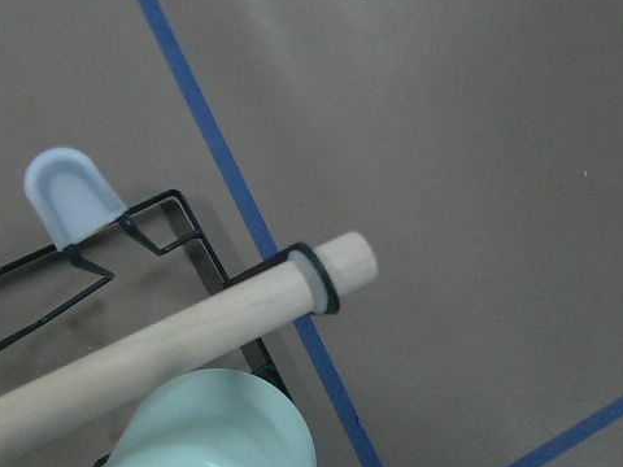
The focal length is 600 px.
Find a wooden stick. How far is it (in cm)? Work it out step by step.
Position in the image: (87, 379)
Edges: (53, 371), (79, 425)
Apparent size = √((79 − 53)² + (425 − 371)²) = 60 px
Actual size ≈ 1.3 cm
Depth = focal length × actual size / apparent size = 600 × 1.3 / 60 = 13.0 cm
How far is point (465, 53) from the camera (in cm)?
36.2
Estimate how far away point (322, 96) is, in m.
0.345
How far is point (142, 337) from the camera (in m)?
0.139
